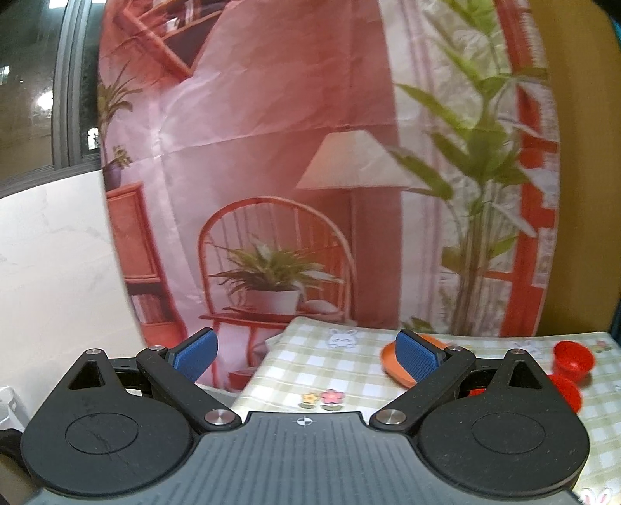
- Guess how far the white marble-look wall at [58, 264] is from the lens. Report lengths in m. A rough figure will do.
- 0.75 m
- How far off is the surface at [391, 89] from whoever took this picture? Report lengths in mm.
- 462 mm
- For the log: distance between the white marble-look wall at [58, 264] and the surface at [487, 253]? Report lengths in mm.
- 1290 mm
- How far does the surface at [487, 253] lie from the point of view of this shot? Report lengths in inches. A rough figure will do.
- 21 in
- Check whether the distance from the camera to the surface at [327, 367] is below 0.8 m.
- yes
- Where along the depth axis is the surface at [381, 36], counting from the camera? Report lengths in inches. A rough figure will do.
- 17 in
